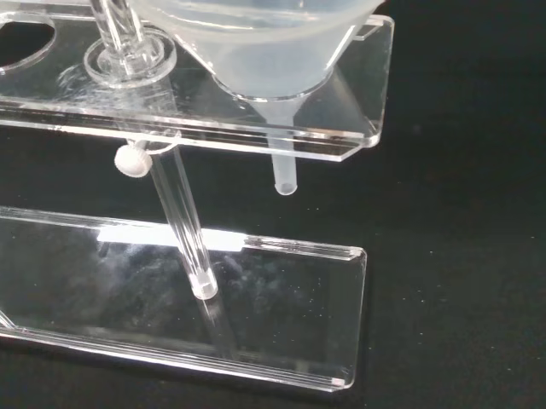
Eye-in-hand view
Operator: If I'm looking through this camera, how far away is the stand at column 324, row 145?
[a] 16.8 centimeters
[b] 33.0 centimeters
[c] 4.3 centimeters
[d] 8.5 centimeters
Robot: a
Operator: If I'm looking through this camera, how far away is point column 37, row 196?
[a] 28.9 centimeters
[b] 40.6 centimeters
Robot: b
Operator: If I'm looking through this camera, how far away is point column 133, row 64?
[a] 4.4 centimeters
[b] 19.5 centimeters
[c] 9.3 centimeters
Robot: b
